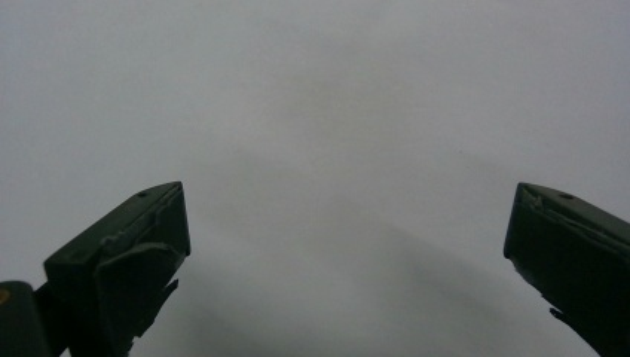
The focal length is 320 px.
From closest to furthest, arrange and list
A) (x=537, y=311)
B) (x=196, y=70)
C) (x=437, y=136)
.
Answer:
(x=537, y=311) < (x=437, y=136) < (x=196, y=70)

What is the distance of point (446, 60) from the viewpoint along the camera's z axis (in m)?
0.164

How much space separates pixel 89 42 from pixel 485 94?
225 millimetres

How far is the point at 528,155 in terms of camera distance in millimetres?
144

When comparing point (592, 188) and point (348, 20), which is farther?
point (348, 20)

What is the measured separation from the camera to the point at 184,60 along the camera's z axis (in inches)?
7.13

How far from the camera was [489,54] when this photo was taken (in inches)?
6.41

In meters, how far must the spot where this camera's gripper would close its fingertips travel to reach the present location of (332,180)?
0.037

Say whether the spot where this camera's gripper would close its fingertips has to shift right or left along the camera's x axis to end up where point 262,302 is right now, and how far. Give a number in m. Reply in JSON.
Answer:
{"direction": "left", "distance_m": 0.031}

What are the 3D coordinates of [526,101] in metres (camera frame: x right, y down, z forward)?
(0.101, -0.036, 0.152)

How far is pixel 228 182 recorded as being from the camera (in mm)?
154

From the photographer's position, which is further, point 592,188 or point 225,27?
point 225,27

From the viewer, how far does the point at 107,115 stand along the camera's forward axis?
174mm

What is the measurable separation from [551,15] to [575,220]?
0.497ft

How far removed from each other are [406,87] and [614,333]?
0.411 feet

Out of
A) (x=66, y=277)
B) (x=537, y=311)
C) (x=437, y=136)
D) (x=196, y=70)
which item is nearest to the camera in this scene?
(x=66, y=277)

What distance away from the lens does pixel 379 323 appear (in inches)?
5.04

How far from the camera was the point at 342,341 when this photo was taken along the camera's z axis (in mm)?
127

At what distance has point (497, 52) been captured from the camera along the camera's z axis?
0.163 m

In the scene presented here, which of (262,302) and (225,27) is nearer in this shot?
(262,302)

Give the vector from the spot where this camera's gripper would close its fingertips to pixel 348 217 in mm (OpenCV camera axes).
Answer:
(6, 11, 31)

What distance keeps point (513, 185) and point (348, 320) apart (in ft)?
0.301

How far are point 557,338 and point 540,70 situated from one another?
120mm

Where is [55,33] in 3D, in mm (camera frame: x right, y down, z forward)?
(-160, -89, 198)

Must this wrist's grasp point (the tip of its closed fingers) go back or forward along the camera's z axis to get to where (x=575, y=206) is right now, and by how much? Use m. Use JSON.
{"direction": "back", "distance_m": 0.040}

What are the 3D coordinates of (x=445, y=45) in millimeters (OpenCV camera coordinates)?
(68, -69, 167)

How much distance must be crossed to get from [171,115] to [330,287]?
0.391 feet
